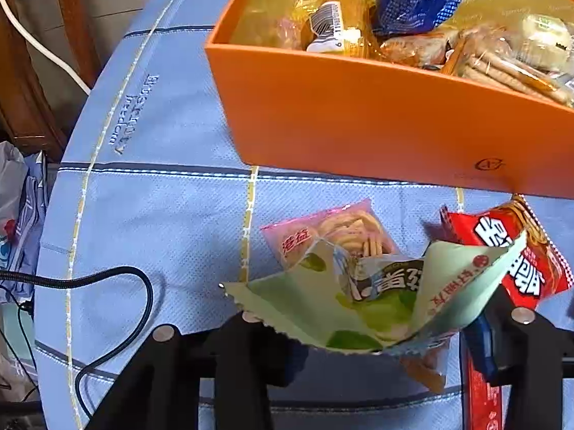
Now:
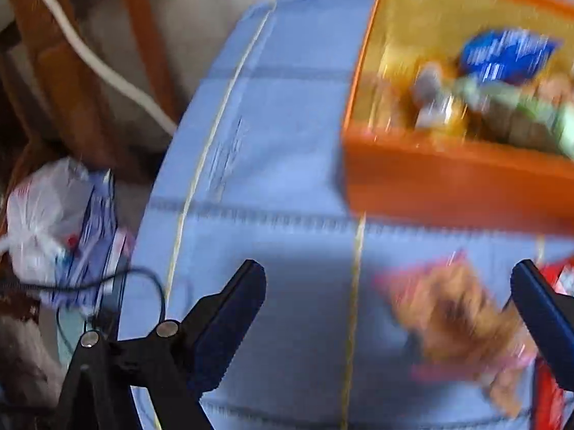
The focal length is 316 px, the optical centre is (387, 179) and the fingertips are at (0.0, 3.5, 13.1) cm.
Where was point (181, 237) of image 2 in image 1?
[84, 199]
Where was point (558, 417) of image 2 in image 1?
[495, 395]
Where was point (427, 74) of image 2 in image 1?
[325, 5]
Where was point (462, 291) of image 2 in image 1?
[362, 241]
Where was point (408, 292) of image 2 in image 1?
[298, 242]
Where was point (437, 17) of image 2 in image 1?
out of view
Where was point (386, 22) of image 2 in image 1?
out of view
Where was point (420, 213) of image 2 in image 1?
[319, 160]
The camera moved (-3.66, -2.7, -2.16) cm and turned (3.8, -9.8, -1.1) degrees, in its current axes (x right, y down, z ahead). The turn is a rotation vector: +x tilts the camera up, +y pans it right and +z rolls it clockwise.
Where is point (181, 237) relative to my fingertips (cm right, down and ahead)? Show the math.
Match in image 1: (84, 199)
Lens distortion: too large to triangulate
Depth by eye ~ 22.4 cm
Right of the camera ~ -17.7 cm
Down from the camera ~ 5.0 cm
From the fingertips = (right, down, depth) - fingertips = (-17.7, 5.0, 22.4) - (0.0, 3.5, 13.1) = (-17.7, 1.5, 9.3) cm
Is that point where the fingertips would close? no
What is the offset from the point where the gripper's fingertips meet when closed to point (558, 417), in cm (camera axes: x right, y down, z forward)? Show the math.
Match in image 1: (495, 395)
Lens distortion: too large to triangulate
Depth by eye ~ 16.9 cm
Right of the camera ~ 13.6 cm
Down from the camera ~ 19.1 cm
From the fingertips = (right, down, depth) - fingertips = (13.6, 19.1, 16.9) - (0.0, 3.5, 13.1) = (13.6, 15.6, 3.8) cm
Is that point where the fingertips would close? no
